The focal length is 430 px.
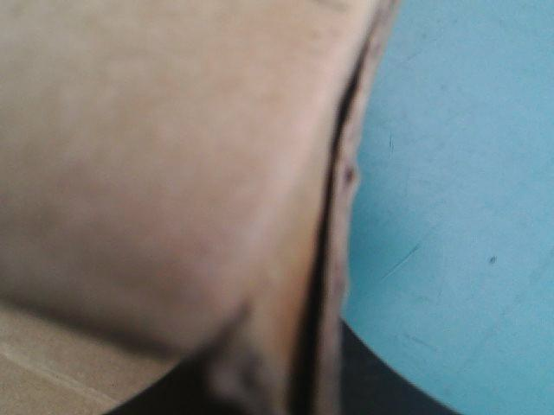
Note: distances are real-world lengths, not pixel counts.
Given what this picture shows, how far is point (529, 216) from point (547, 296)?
0.04 metres

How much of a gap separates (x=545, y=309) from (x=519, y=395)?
0.04 meters

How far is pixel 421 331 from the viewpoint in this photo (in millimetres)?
221

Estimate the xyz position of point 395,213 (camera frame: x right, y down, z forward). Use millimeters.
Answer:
(61, 14, 220)

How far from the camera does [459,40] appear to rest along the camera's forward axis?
213 millimetres

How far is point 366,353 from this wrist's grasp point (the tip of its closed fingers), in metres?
0.05

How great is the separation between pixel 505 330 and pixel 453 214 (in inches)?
2.48

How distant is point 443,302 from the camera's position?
0.22 meters

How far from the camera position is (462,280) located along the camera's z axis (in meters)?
0.22

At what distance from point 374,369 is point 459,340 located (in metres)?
0.17

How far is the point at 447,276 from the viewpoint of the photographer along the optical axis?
218 mm

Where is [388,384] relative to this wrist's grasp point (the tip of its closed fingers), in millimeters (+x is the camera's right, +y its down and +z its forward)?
(16, -1, -54)

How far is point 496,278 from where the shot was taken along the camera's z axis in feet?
0.70

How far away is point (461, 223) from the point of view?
0.709 ft

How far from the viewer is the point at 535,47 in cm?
20.9

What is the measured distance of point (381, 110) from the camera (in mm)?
220

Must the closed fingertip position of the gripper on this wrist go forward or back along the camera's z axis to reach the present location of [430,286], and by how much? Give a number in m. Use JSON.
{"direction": "forward", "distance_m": 0.097}

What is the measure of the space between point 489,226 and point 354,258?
68 millimetres

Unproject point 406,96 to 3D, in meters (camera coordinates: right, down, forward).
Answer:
(0.066, -0.046, 0.218)

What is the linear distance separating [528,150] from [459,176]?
34 millimetres

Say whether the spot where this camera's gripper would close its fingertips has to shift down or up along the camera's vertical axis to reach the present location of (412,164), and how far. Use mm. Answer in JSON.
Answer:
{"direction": "up", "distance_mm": 44}

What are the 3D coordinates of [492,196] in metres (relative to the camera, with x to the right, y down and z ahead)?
(0.107, 0.005, 0.214)
